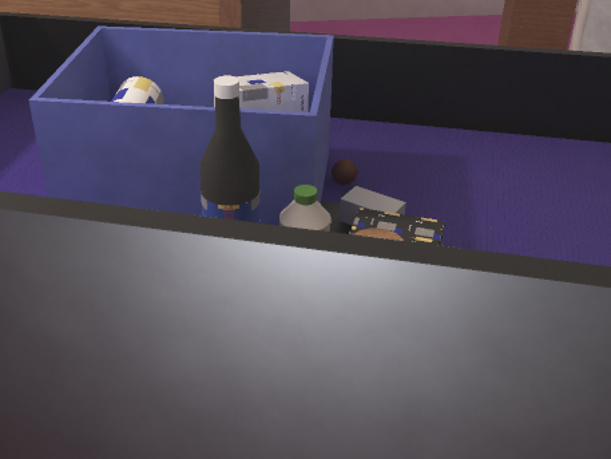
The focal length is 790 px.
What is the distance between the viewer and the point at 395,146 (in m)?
1.443

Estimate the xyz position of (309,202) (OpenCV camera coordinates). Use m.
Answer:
(0.005, -0.035, 1.033)

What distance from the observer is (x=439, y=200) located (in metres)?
1.293

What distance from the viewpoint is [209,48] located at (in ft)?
4.297

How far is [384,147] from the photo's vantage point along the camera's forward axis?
1.438m

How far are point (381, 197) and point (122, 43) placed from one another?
51.3 centimetres

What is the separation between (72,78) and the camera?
1198mm

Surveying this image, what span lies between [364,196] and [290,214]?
211 mm

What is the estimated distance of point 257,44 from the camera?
129.8cm

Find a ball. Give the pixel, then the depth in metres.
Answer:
(344, 171), 1.299 metres

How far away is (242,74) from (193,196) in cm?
29.9

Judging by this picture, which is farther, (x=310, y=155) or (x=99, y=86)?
(x=99, y=86)

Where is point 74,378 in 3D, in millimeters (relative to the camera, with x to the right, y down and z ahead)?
(-167, 107, 560)

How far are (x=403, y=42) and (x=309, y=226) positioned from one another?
1.869ft

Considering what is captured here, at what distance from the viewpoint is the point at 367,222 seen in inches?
42.98

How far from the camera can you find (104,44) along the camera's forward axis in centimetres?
132.4

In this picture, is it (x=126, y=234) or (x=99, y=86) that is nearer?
(x=126, y=234)
